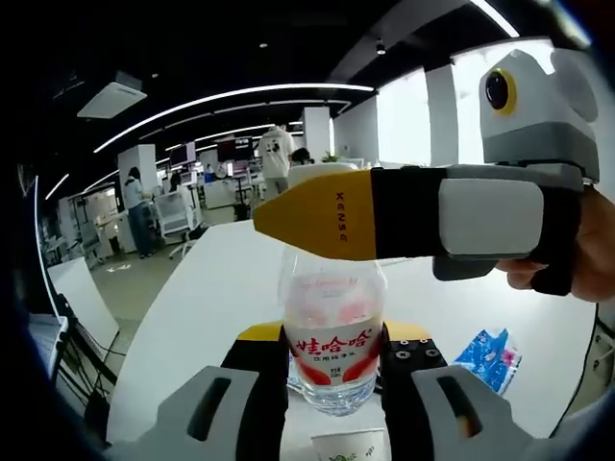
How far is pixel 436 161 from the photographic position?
2728mm

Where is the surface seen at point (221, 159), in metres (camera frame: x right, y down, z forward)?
(-1.748, -1.263, 2.852)

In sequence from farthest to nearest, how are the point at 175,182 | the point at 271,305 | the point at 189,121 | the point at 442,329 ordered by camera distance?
the point at 189,121, the point at 175,182, the point at 271,305, the point at 442,329

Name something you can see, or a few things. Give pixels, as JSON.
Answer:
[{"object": "water bottle", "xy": [332, 341]}]

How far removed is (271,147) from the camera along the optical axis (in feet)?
7.855

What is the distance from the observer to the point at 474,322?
28.8 cm

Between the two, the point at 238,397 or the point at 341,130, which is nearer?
the point at 238,397

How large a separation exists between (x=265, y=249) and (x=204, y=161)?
5.654 metres

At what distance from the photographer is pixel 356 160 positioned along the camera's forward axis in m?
3.135

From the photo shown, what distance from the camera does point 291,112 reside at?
503.9 centimetres

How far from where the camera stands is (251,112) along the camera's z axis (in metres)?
4.560

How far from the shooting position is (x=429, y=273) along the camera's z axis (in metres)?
0.463

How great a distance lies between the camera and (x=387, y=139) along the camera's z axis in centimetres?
387.7

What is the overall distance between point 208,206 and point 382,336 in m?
5.379

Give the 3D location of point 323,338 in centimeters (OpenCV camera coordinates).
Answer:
(-0.2, 4.6, 8.5)

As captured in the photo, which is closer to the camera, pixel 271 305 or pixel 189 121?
pixel 271 305

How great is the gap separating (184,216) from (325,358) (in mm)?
2779
